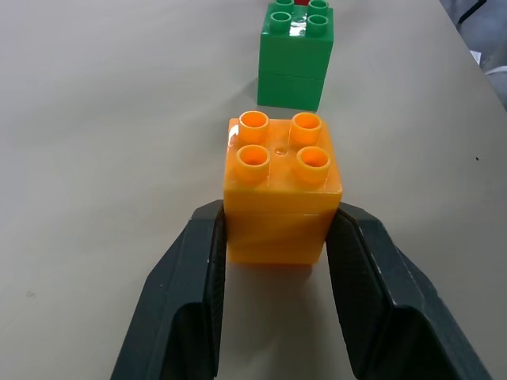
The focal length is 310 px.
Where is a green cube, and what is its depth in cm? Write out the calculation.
Pixel: (295, 56)
Edge pixels: (260, 49), (330, 57)
Size in the image = √((330 - 260)² + (57 - 49)²) = 70 px
Actual size ≈ 3.5 cm
Distance from the camera = focal length · actual size / size in the image = 310 · 3.5 / 70 = 15.5 cm
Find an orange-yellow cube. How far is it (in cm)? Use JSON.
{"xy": [280, 195], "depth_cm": 8.5}
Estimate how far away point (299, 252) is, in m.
0.106
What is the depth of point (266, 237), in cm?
9.9
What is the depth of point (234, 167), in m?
0.089
